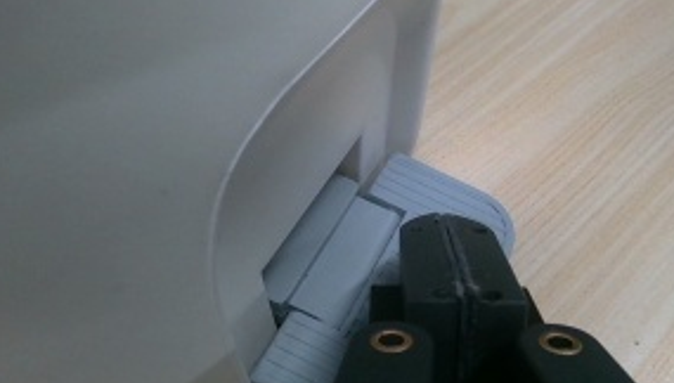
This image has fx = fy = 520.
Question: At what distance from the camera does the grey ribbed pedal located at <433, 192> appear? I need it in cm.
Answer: 12.5 cm

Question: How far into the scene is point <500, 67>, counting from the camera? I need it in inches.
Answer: 7.3 in

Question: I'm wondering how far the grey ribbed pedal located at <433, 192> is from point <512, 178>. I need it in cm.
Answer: 3.9 cm

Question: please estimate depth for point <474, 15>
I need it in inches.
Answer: 8.2 in

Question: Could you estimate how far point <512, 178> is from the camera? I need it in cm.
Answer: 15.0 cm

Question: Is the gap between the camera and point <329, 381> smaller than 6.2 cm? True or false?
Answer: False

